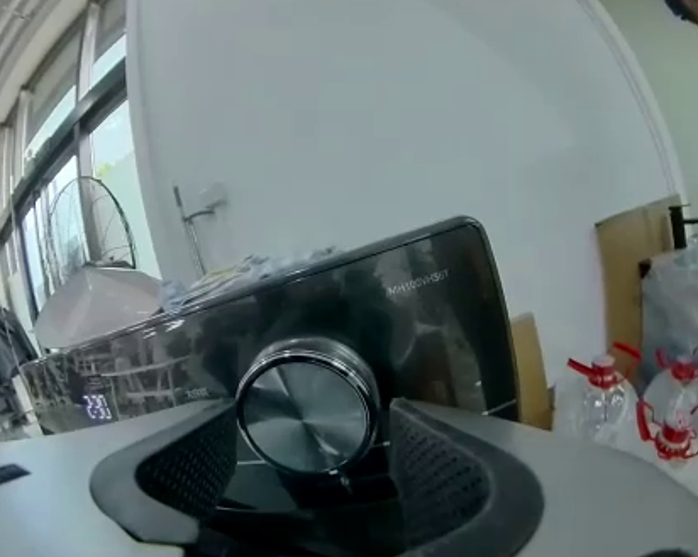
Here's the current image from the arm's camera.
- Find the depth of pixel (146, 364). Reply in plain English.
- Estimated at 127 mm.
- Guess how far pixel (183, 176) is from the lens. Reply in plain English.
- It's roughly 856 mm from the lens.
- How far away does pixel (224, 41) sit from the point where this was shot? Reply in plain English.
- It's roughly 765 mm from the lens.
